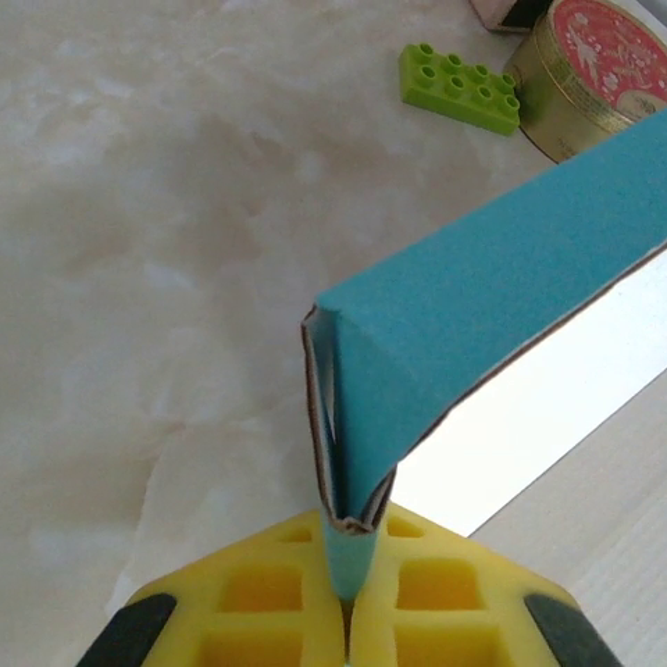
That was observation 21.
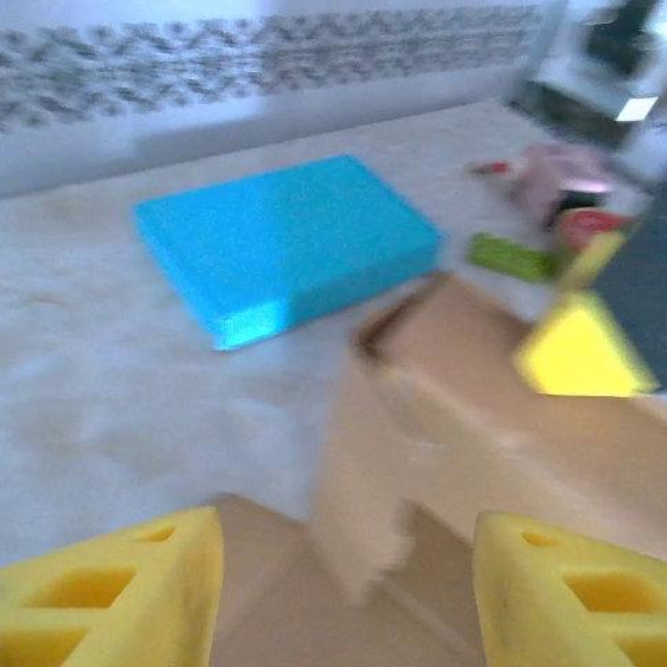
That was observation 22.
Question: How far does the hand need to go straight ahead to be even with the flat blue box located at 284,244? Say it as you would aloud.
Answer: thirty-one centimetres

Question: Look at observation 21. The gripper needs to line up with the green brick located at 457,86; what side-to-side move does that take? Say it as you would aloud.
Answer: right by five centimetres

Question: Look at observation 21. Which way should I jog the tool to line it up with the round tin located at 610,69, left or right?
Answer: right

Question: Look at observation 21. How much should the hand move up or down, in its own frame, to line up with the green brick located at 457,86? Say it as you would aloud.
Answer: up by seven centimetres

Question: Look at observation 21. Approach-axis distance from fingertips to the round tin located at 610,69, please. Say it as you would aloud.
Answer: twenty-four centimetres

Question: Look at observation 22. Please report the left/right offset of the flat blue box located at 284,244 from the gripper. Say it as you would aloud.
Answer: left by five centimetres

